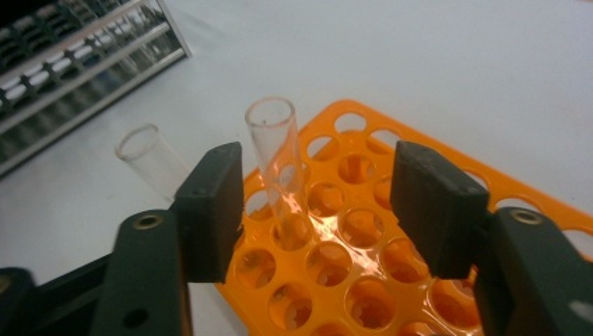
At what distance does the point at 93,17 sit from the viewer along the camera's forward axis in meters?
0.273

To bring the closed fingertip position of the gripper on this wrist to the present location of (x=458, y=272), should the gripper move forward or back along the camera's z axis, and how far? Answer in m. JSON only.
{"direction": "back", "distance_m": 0.037}

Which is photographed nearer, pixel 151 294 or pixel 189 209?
pixel 151 294

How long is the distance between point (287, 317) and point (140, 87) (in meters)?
0.295

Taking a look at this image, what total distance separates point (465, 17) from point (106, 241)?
35.7 centimetres

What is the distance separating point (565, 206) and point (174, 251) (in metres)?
0.147

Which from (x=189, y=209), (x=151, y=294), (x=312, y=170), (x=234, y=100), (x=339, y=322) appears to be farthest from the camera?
(x=234, y=100)

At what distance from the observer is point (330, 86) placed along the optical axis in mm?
264

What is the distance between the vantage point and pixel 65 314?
6.0 cm

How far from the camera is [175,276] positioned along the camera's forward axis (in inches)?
2.16

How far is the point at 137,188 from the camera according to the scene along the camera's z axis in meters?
0.241

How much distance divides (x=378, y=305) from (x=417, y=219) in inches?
2.04

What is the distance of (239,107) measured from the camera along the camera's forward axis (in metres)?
0.272

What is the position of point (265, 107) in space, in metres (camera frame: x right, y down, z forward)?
(-0.010, -0.019, 0.094)

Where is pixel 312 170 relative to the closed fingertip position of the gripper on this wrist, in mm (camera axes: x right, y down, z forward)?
(0, -5, 45)

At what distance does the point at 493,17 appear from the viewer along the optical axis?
273mm

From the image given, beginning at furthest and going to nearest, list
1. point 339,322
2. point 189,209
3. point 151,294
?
1. point 339,322
2. point 189,209
3. point 151,294

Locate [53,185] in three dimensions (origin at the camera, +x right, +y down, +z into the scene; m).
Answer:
(-0.211, 0.015, 0.263)

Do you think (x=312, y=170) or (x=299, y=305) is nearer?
(x=299, y=305)

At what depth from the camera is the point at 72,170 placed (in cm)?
26.9

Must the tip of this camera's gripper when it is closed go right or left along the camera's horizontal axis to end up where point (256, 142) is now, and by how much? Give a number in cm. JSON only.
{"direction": "left", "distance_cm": 2.1}

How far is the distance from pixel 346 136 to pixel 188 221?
0.112 meters

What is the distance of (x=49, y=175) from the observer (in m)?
0.271

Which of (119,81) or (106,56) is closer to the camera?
(106,56)

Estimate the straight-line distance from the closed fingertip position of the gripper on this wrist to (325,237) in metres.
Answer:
0.034

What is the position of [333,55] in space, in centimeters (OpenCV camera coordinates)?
(3.6, -10.7, 28.8)

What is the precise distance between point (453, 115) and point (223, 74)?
0.214m
